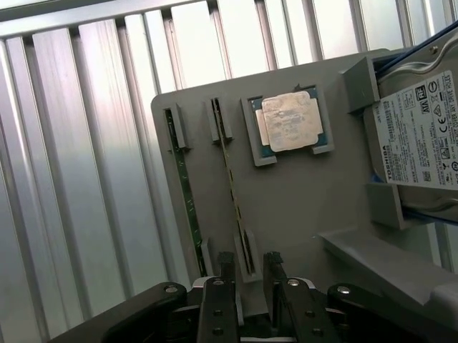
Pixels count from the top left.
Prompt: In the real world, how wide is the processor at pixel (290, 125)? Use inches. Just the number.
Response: 2.0

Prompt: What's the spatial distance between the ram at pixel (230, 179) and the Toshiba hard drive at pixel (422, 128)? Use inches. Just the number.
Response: 5.2

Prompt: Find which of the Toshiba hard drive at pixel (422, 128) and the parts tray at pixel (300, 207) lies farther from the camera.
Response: parts tray

